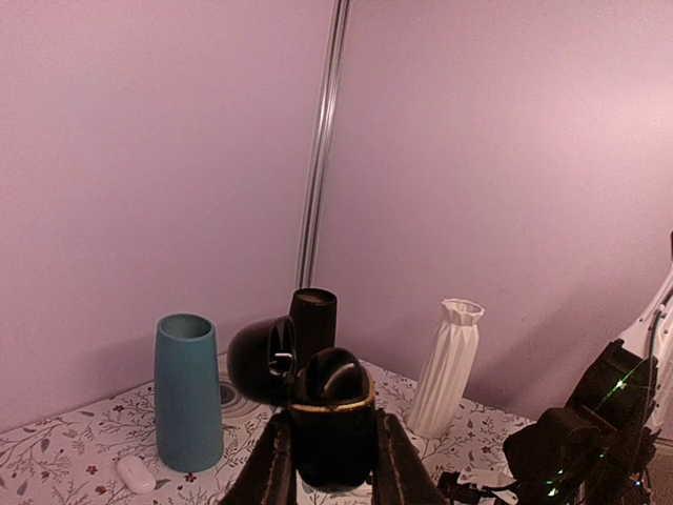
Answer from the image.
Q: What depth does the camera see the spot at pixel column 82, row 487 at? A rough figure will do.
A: Roughly 31 cm
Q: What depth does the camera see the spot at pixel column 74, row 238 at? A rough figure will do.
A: Roughly 43 cm
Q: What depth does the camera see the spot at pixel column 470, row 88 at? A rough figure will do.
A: Roughly 66 cm
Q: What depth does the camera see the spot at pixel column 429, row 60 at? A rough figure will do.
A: Roughly 70 cm
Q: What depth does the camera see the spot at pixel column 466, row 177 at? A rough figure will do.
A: Roughly 69 cm
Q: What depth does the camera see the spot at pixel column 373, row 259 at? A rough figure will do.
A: Roughly 83 cm
